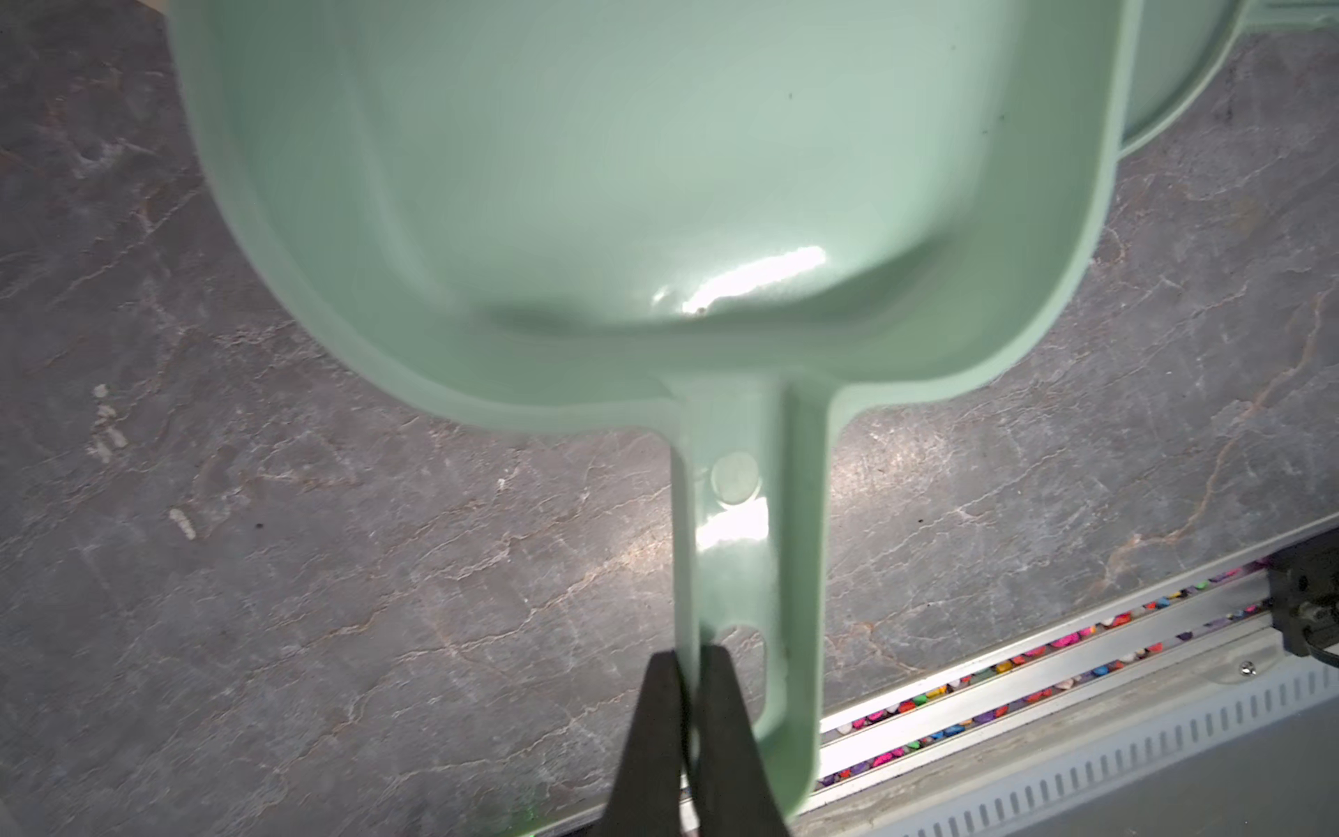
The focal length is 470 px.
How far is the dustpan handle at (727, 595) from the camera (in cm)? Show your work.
Physical span ≈ 2.7 cm
Opposite edges: (674, 593), (822, 599)
Apparent span = √((822 - 674)² + (599 - 593)²) = 148 px
Distance from the camera = focal length × physical span / apparent span = 470 × 2.7 / 148 = 8.6 cm
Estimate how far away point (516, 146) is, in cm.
8.5
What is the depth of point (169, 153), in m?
0.213
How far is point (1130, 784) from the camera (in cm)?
32.4
